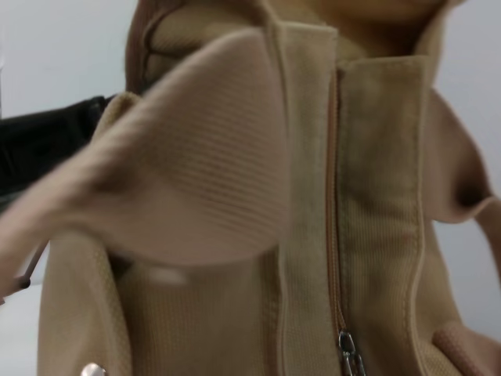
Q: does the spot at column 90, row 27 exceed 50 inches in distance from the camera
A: no
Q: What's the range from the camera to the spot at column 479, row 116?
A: It's roughly 51.6 centimeters from the lens.
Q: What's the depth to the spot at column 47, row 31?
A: I'd estimate 69.3 centimeters.
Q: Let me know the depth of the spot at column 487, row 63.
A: Depth: 50.6 centimeters.
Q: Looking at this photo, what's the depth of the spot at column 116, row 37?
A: Approximately 74.7 centimeters.
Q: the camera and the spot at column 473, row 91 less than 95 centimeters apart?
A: yes
